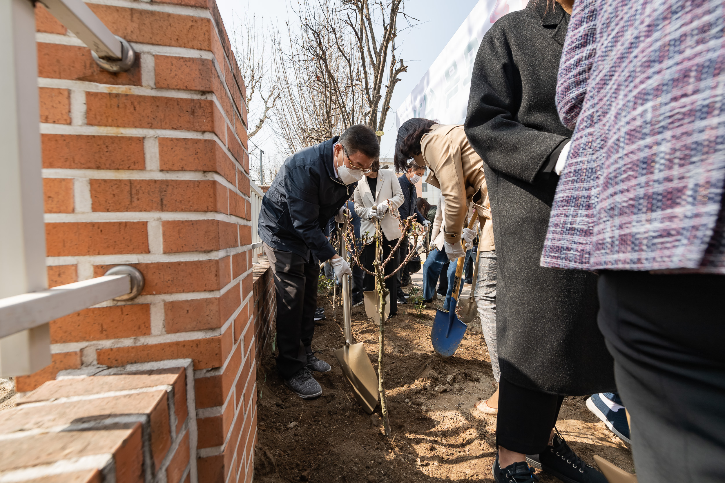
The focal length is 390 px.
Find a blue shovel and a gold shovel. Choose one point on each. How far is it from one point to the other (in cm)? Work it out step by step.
Blue shovel: pixel (449, 320), depth ≈ 222.4 cm
Gold shovel: pixel (355, 351), depth ≈ 197.7 cm
Offset across the image ≈ 55.0 cm
Depth offset = 222.4 - 197.7 = 24.7 cm
Distance = √(offset across the image² + depth offset²) = √(55.0² + 24.7²) = 60.3 cm
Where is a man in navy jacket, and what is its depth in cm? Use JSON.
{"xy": [308, 242], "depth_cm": 203.8}
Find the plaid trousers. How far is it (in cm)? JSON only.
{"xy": [487, 305], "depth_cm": 170.0}
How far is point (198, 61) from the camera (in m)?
0.91
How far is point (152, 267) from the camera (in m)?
0.91
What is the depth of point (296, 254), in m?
2.12
